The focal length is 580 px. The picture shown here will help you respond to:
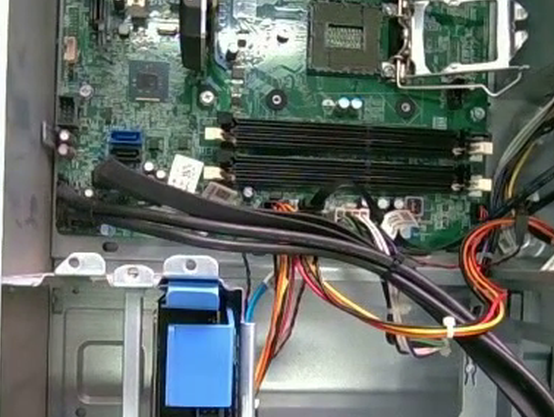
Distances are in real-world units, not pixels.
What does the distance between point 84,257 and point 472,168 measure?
0.235m

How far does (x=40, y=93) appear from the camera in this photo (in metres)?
0.291

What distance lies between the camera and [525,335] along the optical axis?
29.8 centimetres

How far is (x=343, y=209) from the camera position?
313 millimetres

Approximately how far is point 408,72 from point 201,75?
0.118 metres

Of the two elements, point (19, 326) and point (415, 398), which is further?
point (415, 398)

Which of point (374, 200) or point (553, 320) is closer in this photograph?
point (553, 320)

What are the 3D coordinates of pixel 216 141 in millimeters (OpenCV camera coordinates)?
(-34, -36, 327)

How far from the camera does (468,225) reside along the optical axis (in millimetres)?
343

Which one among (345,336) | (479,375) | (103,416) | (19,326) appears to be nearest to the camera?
(19,326)

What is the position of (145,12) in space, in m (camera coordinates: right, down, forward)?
(-0.072, -0.106, 0.324)

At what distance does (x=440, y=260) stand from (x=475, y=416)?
0.090 meters

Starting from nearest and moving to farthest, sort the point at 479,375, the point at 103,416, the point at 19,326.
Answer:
1. the point at 19,326
2. the point at 479,375
3. the point at 103,416

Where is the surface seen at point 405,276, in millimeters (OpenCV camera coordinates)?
(60, 32, 271)

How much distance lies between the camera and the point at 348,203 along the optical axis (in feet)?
1.051

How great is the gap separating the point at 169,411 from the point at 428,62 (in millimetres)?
254

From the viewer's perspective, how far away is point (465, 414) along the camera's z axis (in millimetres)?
291

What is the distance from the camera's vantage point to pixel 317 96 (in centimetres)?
33.9

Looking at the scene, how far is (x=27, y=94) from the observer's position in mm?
267

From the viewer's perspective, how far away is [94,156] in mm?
319

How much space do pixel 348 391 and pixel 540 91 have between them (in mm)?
209

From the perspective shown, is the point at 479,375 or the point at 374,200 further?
the point at 374,200

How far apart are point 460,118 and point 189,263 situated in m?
0.226
